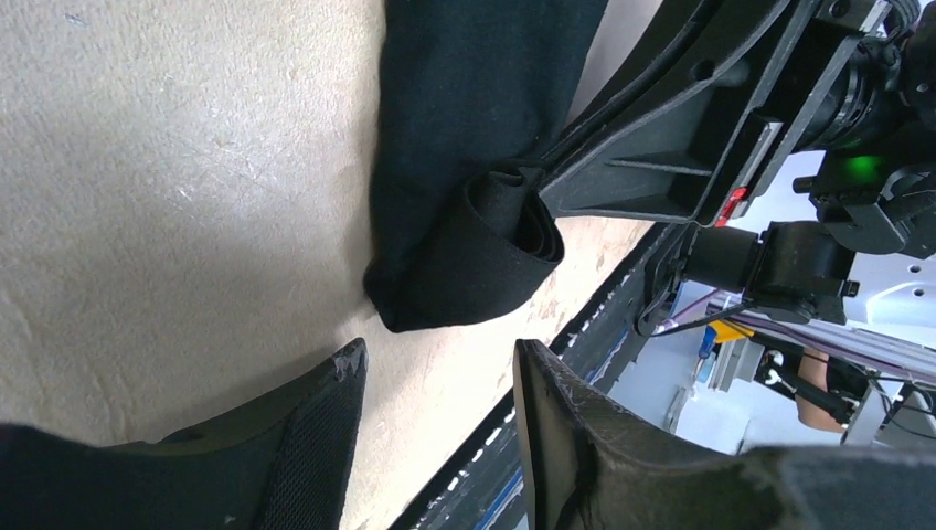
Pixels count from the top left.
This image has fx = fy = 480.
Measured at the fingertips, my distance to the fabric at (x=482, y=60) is 9 centimetres.
